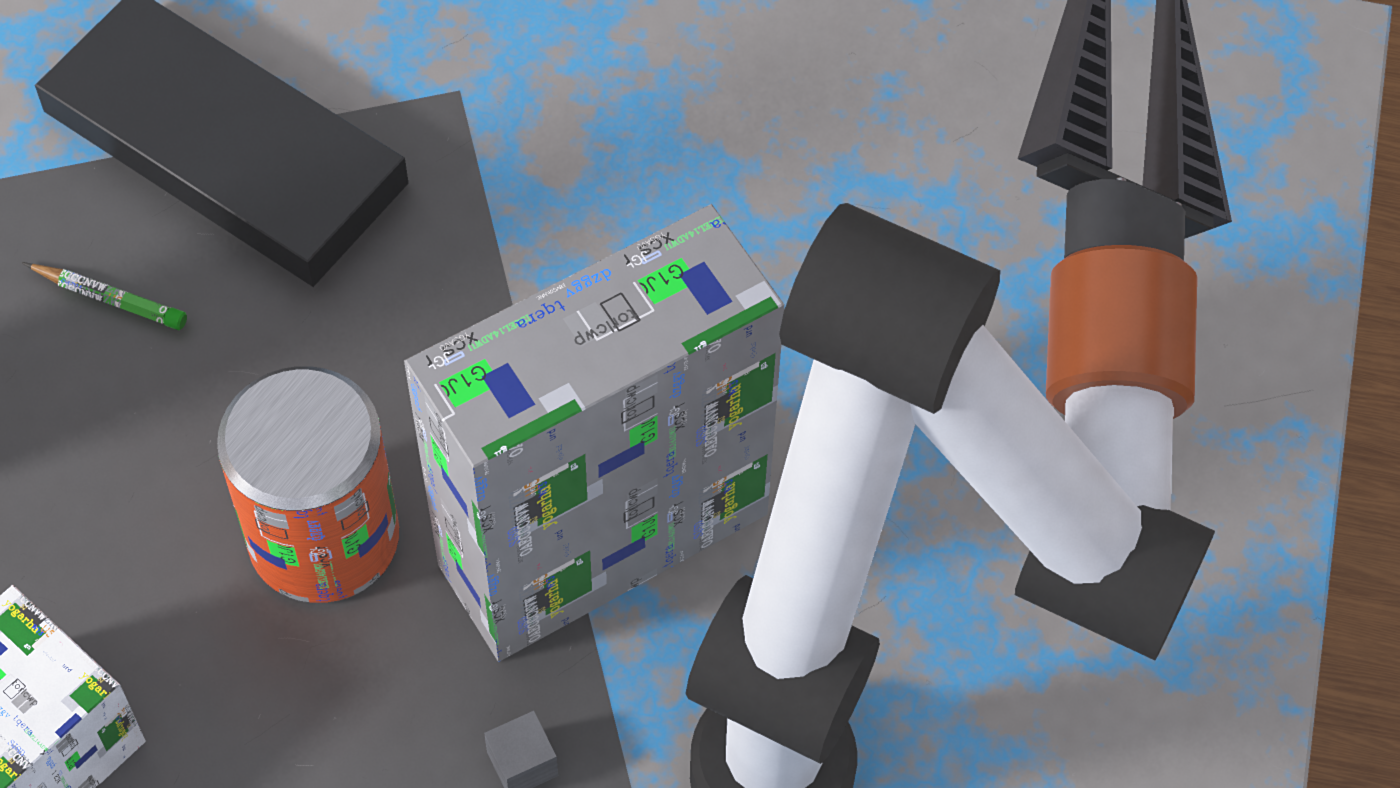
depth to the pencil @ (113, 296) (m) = 1.4
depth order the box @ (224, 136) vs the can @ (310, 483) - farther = box
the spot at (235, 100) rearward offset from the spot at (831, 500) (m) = 0.4
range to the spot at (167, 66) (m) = 1.4
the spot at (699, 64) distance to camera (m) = 1.5
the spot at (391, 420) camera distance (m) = 1.4
